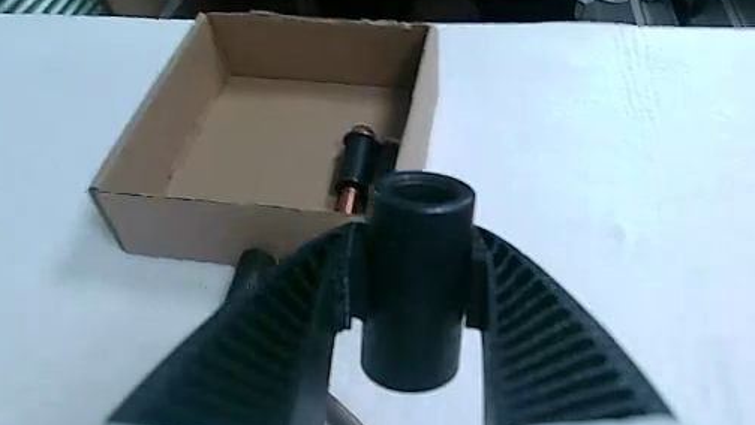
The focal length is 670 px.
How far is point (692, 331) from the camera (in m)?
0.312
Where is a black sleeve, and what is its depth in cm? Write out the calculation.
Position in the image: (415, 309)
Endpoints: (412, 393), (425, 173)
Size in the image = sqrt((425 - 412)^2 + (393 - 173)^2) = 220 px
Real size ≈ 4.5 cm
Distance from the camera = focal length * real size / size in the image = 670 * 4.5 / 220 = 13.7 cm
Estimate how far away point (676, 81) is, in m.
0.436
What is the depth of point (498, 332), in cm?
10.7
